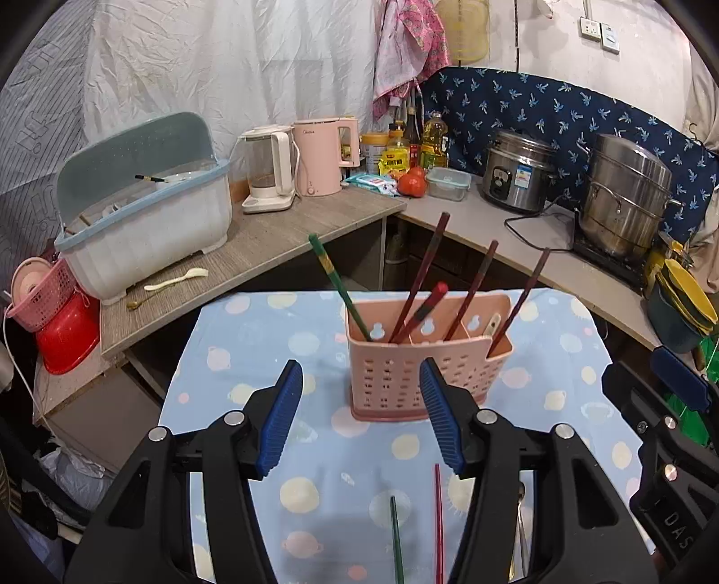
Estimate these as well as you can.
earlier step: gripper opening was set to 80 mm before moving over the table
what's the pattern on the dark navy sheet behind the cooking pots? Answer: it has small light blue and white leaf-like or bird-like shapes scattered all over it.
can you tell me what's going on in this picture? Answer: a black gripper with blue pads is over a table in a cluttered kitchen, facing a pink holder with chopsticks in it, with more utensils lying in front and pots and appliances on the counters behind.
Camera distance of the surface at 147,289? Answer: Looks like 42.9cm.
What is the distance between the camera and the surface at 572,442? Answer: The surface at 572,442 sits about 5.5cm away.
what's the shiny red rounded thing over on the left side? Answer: a red plastic basin
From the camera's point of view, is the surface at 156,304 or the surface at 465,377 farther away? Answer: That would be the surface at 156,304.
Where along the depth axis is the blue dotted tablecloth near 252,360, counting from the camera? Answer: I'd estimate 38.5cm.
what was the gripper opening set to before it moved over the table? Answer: it was set to 80 mm.
